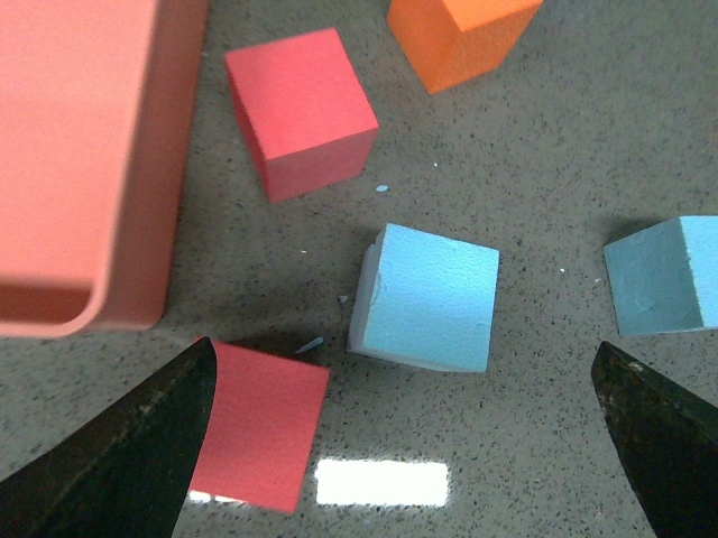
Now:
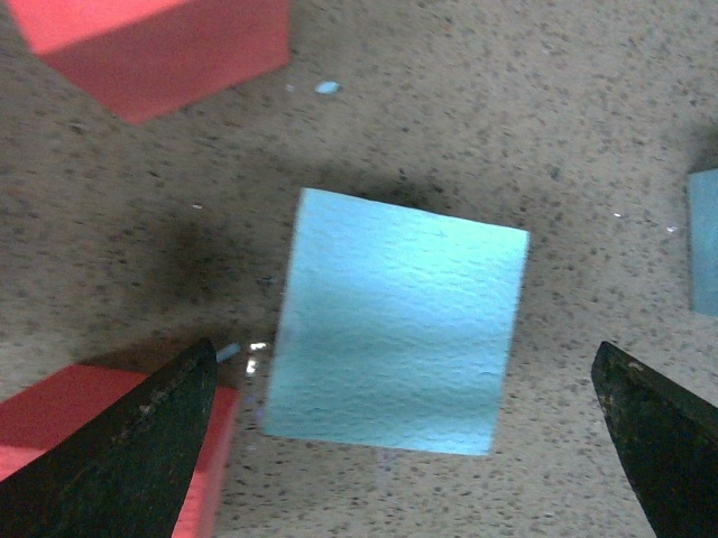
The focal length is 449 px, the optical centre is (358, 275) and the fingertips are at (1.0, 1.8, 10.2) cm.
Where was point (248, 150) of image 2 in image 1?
[335, 221]
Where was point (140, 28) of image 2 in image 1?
[311, 150]
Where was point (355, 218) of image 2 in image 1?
[411, 238]
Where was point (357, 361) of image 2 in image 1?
[412, 311]
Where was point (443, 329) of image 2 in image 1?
[457, 298]
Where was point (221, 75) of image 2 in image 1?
[327, 178]
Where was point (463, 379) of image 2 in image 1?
[469, 326]
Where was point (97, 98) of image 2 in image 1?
[263, 187]
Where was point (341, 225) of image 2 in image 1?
[404, 241]
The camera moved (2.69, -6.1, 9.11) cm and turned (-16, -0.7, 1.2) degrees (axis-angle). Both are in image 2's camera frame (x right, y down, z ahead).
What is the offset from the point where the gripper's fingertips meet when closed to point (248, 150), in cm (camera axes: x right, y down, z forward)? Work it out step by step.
Match in image 1: (335, 221)
Lens distortion: small
Without the rotation = (335, 221) rotated by (16, 0.7, -1.2) degrees = (336, 86)
Disparity in x = 336 - 248 = 88 px
Pixels from centre = 336 - 358 = -22 px
Depth = (focal length * move right - pixels from centre * move ahead) / disparity = (449 * 2.69 - (-22) * 9.11) / 88 = (1207.81 - (-200.42)) / 88 = 1408.23 / 88 = 16.0 cm
Right of the camera = (x - centre x) * depth / focal length = (248 - 358) * 16.0 / 449 = -3.9 cm
Down from the camera = (y - centre y) * depth / focal length = (150 - 275) * 16.0 / 449 = -4.5 cm
Offset = (right, down, depth) - fingertips = (-3.9, -4.5, 16.0) - (1.0, 1.8, 10.2) = (-4.9, -6.3, 5.8) cm
Between the fingers? no
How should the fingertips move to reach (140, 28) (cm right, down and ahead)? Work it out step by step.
Match in image 1: (311, 150)
Lens distortion: small
Without the rotation = (311, 150) rotated by (16, 0.7, -1.2) degrees = (306, 1)
Disparity in x = 306 - 140 = 166 px
Pixels from centre = 306 - 358 = -52 px
Depth = (focal length * move right - pixels from centre * move ahead) / disparity = (449 * 2.69 - (-52) * 9.11) / 166 = (1207.81 - (-473.72)) / 166 = 1681.53 / 166 = 10.1 cm
Right of the camera = (x - centre x) * depth / focal length = (140 - 358) * 10.1 / 449 = -4.9 cm
Down from the camera = (y - centre y) * depth / focal length = (28 - 275) * 10.1 / 449 = -5.6 cm
Offset = (right, down, depth) - fingertips = (-4.9, -5.6, 10.1) - (1.0, 1.8, 10.2) = (-5.9, -7.4, -0.1) cm
Between the fingers? no
